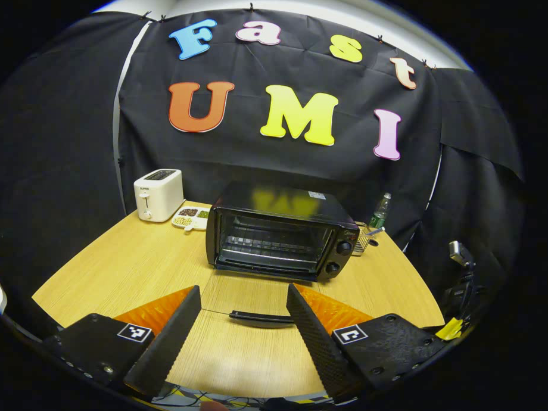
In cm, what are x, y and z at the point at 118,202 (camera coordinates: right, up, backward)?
(-77.7, 2.0, -72.3)

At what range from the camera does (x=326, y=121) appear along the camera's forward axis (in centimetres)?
71.9

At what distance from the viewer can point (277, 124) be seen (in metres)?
0.710

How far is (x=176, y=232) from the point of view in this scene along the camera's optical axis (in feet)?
1.703

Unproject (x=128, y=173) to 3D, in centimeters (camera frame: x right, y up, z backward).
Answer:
(-69.4, 18.6, -71.0)

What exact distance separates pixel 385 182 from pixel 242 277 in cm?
77.3

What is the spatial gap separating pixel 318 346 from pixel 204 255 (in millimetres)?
438

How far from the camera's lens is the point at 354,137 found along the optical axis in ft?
2.393

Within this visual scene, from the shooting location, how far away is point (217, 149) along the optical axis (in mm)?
717

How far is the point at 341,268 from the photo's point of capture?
397 mm

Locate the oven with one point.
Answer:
(281, 237)

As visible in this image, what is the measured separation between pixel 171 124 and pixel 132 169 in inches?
12.57

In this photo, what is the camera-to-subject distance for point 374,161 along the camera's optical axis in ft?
2.476

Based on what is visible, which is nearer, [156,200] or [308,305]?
[308,305]

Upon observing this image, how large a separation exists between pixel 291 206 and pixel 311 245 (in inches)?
5.68

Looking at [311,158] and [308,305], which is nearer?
[308,305]

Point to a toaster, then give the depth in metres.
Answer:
(158, 194), 0.491 metres

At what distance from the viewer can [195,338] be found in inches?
9.04

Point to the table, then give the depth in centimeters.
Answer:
(120, 270), 31.2 centimeters

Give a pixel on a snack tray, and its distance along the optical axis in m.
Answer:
(190, 216), 0.597 m

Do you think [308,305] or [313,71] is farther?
[313,71]
